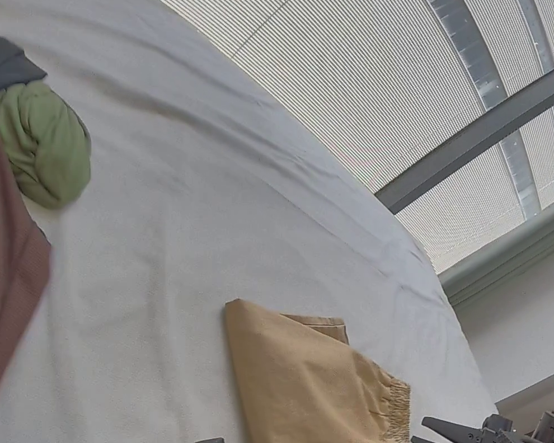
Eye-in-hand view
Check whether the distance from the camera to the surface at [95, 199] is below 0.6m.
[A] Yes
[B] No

[A]

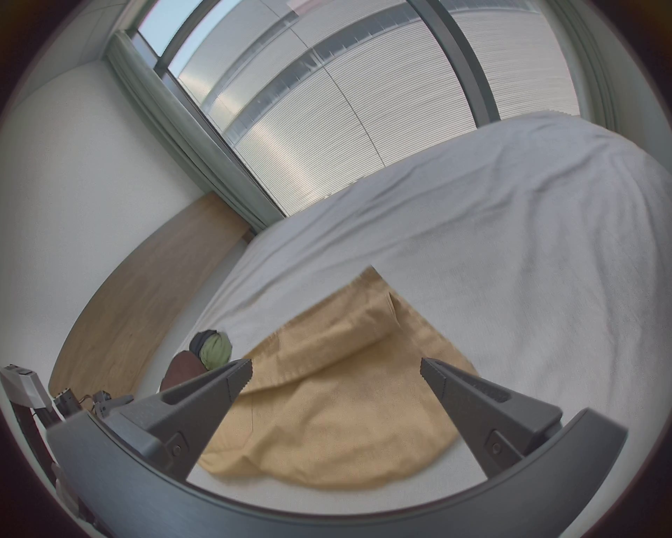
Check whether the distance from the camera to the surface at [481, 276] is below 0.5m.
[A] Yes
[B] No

[A]

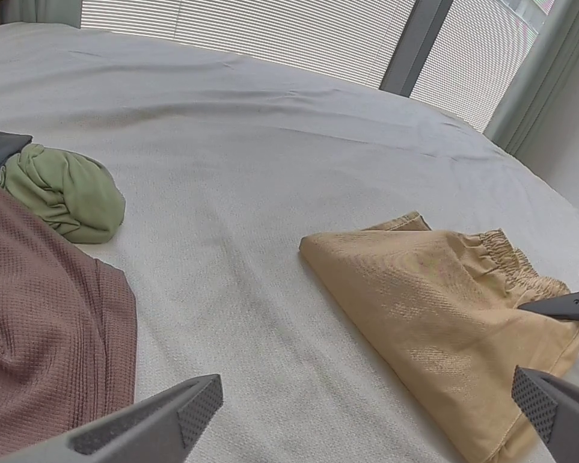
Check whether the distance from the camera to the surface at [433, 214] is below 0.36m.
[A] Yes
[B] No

[B]

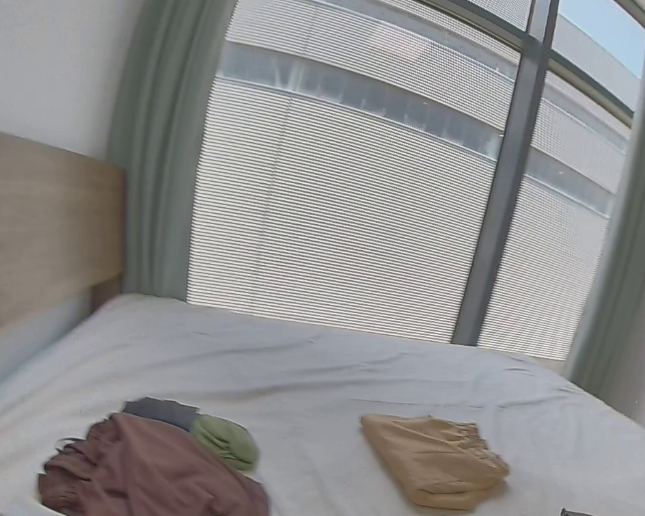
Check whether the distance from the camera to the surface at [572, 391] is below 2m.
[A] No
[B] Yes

[B]

